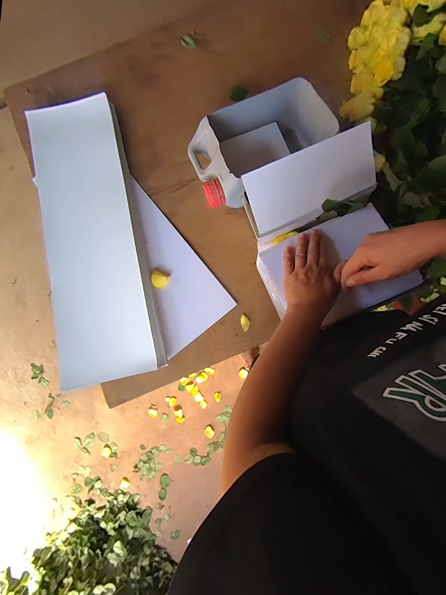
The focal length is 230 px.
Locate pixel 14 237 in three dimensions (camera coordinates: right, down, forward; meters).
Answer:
(-1.301, -0.375, 1.431)

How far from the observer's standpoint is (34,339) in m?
1.30

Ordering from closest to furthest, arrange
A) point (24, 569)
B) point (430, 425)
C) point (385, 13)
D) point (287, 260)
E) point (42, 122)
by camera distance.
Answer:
point (430, 425) < point (287, 260) < point (385, 13) < point (42, 122) < point (24, 569)

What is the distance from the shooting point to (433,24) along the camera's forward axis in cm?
45.8

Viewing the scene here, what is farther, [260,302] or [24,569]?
[24,569]

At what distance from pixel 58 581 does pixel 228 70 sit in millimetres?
2113

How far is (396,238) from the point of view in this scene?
0.858 ft

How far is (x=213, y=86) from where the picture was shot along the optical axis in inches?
25.22

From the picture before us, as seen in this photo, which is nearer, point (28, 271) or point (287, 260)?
point (287, 260)

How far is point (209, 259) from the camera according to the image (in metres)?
0.56

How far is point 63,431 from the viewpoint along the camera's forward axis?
122.0 centimetres

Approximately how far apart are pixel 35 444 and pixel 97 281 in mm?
1242

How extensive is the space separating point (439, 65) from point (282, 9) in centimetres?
45.4

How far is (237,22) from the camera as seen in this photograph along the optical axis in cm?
65.8

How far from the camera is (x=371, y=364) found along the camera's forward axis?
0.20 meters

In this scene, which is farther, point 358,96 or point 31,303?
point 31,303

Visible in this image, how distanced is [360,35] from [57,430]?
1949mm

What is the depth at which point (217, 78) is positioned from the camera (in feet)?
2.10

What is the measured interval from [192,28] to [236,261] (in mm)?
714

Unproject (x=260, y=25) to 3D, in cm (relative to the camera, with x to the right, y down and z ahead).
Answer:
(10.6, -76.0, 64.3)

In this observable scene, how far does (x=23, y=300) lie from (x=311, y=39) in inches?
68.66

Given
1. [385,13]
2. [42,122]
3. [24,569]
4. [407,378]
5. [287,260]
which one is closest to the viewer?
[407,378]

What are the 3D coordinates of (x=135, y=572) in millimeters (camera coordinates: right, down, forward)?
(-412, 1296, 1085)
